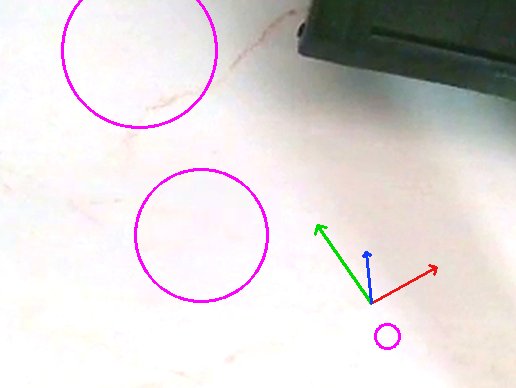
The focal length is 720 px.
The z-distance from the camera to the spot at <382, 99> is 8.6 inches.
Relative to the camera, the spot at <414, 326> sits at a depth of 7.7 inches.
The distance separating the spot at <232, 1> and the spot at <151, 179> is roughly 2.4 inches.
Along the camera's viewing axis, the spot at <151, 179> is 7.6 inches out.
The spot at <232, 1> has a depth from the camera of 8.6 inches.
